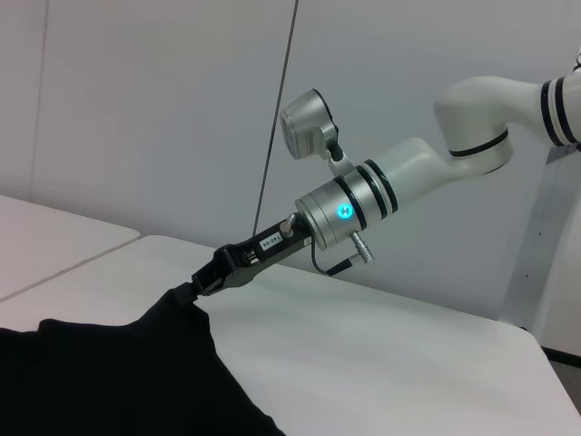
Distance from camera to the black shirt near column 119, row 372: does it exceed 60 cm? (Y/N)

N

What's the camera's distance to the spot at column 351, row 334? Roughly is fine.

63 cm

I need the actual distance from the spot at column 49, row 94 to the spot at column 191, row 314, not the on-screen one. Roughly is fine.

51 cm

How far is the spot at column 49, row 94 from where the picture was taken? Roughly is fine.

86 cm

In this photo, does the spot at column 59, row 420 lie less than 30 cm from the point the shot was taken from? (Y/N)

N

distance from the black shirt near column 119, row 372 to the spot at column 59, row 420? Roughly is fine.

7 cm

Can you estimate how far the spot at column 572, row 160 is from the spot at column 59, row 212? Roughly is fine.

173 cm

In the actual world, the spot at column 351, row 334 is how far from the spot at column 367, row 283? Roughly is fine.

20 cm

